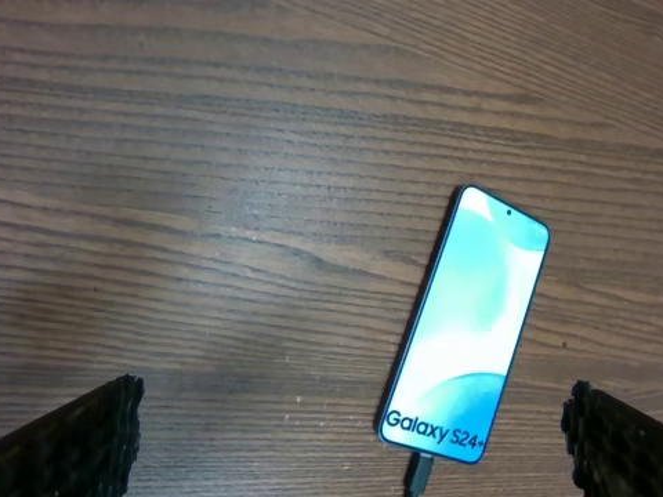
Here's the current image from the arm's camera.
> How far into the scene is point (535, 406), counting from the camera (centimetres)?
It's about 29.0cm away.
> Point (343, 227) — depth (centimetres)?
It's roughly 24.7cm from the lens.
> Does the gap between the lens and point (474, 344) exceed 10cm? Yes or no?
Yes.
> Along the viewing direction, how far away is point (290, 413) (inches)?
I'd estimate 9.3in.
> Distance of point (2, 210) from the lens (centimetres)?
19.7cm from the camera.
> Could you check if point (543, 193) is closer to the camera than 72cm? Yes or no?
Yes.
